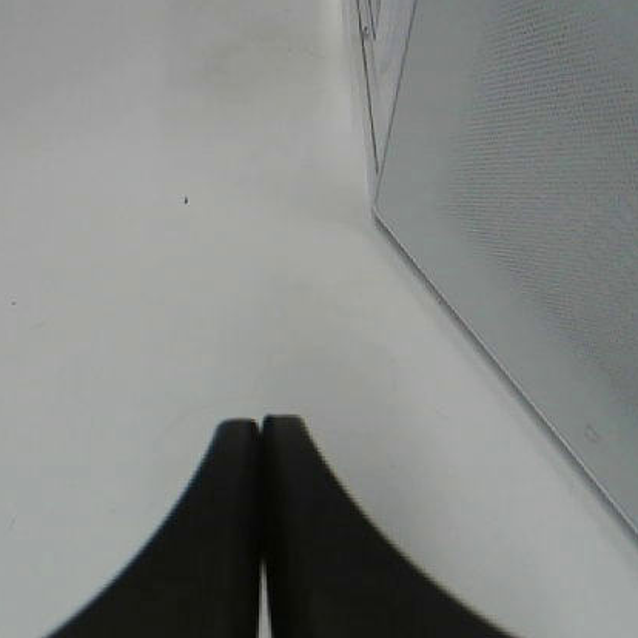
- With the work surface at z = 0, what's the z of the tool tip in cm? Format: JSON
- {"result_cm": 25.4}
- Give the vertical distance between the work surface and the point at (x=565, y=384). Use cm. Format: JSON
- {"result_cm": 4.8}
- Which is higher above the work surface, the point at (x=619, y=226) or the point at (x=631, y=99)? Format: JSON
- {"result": "point at (x=631, y=99)"}
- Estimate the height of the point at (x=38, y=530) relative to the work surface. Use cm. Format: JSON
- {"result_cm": 0.0}
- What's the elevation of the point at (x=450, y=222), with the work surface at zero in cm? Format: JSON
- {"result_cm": 6.7}
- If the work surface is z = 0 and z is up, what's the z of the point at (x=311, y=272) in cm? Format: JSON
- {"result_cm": 0.0}
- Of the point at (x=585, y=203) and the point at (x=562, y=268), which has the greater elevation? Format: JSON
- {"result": "point at (x=585, y=203)"}
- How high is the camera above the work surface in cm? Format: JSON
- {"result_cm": 37.4}
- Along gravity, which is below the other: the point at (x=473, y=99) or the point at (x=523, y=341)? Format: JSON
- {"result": "point at (x=523, y=341)"}
